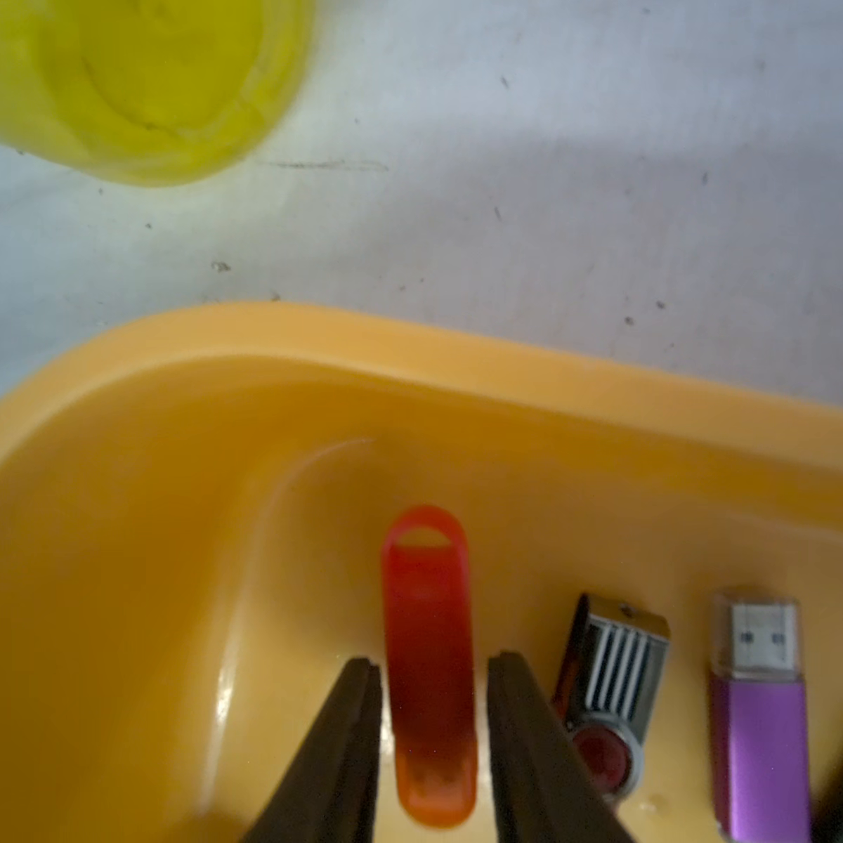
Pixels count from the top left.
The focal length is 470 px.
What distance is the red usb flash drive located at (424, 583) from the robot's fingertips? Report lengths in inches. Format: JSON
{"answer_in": 0.9}
